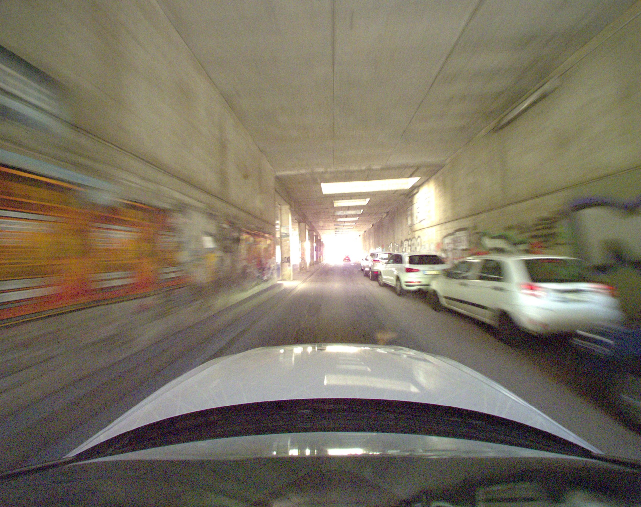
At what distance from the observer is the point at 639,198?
3.76 meters

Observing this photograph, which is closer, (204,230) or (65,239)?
(65,239)

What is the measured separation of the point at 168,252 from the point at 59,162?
159 centimetres

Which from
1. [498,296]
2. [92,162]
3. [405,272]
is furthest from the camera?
[405,272]

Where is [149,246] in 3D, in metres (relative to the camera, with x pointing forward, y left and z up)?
(3.14, 2.29, 0.08)

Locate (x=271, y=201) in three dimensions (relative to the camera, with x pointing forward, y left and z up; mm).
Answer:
(9555, 2118, 1980)

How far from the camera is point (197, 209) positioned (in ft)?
14.0

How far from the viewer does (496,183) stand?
697 cm

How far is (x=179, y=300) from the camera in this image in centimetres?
373

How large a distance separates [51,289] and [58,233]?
1.56 feet

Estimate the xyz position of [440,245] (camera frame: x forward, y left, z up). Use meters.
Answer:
(10.69, -5.14, 0.30)

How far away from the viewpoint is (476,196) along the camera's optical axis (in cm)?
793

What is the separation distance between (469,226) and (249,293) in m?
7.64

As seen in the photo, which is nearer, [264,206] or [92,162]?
[92,162]

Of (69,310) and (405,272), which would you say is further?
(405,272)

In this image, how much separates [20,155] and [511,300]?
233 inches

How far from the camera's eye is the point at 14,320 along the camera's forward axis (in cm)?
180

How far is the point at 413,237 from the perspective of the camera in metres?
14.2

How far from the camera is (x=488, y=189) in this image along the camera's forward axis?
7342 mm

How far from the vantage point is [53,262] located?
207 centimetres

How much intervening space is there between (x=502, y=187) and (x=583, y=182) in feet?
7.25

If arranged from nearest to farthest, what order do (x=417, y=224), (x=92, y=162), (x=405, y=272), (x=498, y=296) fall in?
(x=92, y=162) → (x=498, y=296) → (x=405, y=272) → (x=417, y=224)

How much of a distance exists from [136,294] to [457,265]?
6015 millimetres
